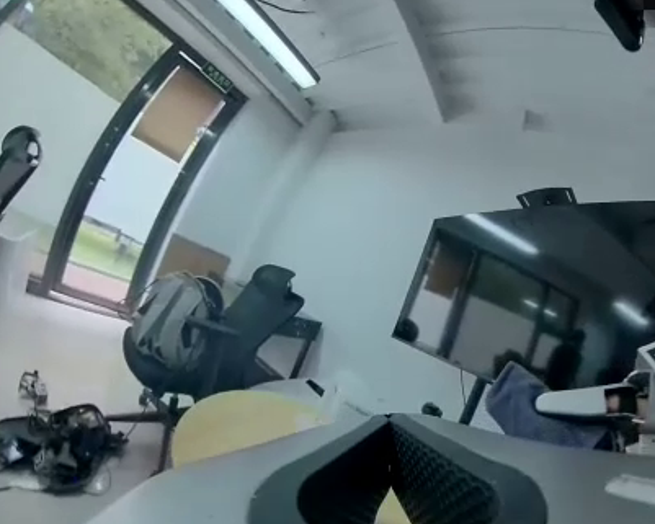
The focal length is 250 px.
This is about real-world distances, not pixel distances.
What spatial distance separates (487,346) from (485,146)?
147.3 centimetres

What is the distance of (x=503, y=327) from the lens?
2.305 feet

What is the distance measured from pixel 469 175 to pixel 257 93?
7.427 ft

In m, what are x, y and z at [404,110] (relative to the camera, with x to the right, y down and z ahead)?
(0.660, -1.443, 2.051)

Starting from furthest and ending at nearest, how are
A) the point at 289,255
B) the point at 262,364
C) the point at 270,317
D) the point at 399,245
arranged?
the point at 289,255, the point at 262,364, the point at 399,245, the point at 270,317

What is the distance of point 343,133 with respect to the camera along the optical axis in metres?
2.54

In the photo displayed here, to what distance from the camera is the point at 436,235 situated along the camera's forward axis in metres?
1.20

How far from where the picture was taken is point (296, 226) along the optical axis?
2.36m

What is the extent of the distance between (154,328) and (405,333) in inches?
44.41

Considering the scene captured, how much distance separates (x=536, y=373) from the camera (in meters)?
0.54

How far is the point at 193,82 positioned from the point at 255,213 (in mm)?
1488

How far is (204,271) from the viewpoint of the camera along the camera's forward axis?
2.35 metres

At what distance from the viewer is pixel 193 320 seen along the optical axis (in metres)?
0.88

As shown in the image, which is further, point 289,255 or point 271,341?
point 289,255

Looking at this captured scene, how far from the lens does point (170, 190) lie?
90.02 inches

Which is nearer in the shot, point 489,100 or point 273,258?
point 489,100

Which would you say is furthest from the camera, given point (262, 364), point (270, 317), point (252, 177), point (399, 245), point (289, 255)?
point (252, 177)

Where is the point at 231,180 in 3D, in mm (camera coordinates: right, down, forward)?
(-980, -818, 2442)

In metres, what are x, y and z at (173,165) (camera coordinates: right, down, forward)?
(-1.531, -0.947, 2.270)

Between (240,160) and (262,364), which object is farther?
(240,160)

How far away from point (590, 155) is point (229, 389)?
2504 mm

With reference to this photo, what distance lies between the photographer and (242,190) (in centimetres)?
253.4

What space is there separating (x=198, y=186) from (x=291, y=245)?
1060 mm
